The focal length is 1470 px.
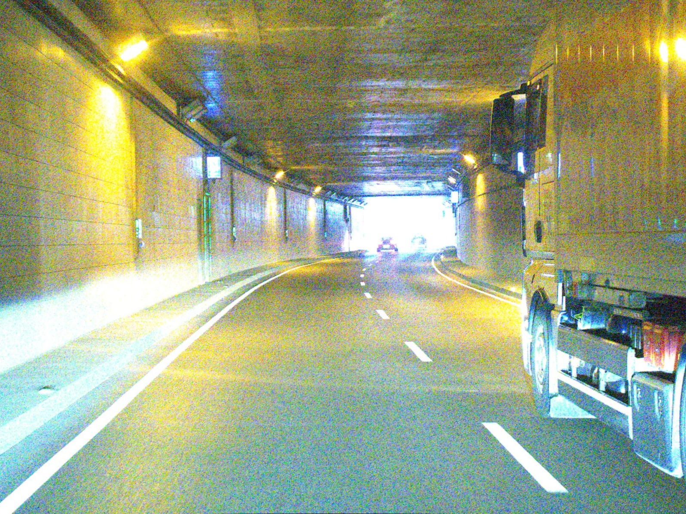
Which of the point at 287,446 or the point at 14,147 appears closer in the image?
the point at 287,446

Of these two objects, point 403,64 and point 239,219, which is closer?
point 403,64

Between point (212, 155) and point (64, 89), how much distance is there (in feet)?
70.3

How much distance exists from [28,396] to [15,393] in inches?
10.2

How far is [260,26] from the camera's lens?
21.6 m

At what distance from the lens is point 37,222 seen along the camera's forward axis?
595 inches

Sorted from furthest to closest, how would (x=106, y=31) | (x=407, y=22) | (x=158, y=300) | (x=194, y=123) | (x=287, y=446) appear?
(x=194, y=123) → (x=158, y=300) → (x=407, y=22) → (x=106, y=31) → (x=287, y=446)

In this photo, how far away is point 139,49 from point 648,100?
15.4m

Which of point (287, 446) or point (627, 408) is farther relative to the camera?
point (287, 446)

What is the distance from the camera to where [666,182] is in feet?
26.6

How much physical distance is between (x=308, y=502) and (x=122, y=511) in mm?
1062

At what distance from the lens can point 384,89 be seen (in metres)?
31.7

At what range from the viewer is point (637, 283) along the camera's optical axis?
891 cm

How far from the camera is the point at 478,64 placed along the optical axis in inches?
1073

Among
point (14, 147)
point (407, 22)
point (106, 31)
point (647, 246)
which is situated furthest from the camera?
point (407, 22)

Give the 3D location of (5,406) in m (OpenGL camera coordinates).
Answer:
(-2.62, -1.16, -11.38)

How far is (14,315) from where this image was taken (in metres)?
13.8

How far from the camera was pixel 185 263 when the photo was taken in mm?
31038

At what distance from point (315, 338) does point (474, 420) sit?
899 centimetres

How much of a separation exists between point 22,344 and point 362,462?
543 cm

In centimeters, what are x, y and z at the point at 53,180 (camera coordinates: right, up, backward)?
(-316, 83, -1596)

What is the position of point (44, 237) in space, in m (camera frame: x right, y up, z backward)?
(-3.13, 0.20, -15.37)

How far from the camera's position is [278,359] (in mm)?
17672
